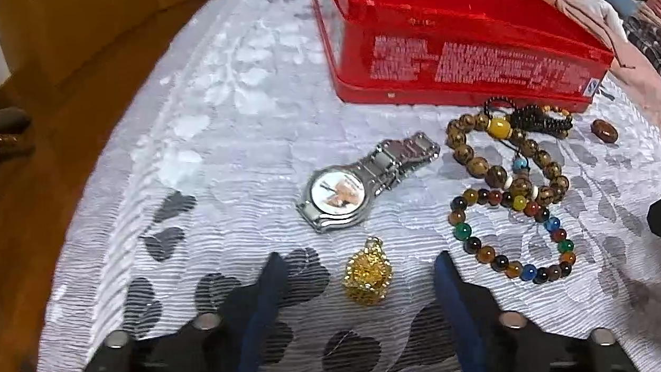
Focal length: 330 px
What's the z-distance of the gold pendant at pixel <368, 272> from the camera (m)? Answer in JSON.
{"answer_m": 0.125}

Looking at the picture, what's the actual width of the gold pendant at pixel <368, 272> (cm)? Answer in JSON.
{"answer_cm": 1.9}

